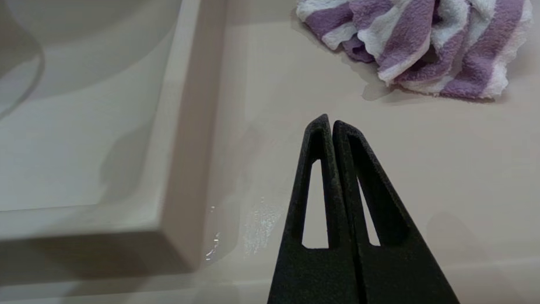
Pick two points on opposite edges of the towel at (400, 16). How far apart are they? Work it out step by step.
Physical size ≈ 17.2 cm
Opposite edges: (297, 16), (532, 16)
Size in the image = 532 - 297 = 235 px
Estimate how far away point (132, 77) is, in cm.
34.5
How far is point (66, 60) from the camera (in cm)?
39.7
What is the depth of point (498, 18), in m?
0.249
